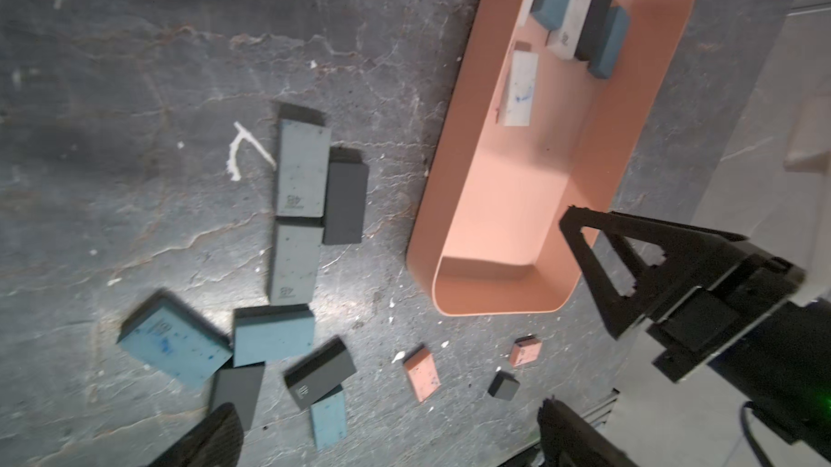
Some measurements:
[request] Suppose the robot is aiming for the grey eraser at 305,139 but is positioned above the small white eraser at 516,107 by mistake. To fix this, should it move right or left?
[reply] left
[request] Scanning the image from left to right, is the small white eraser at 516,107 passed before the grey eraser at 305,139?
[reply] no
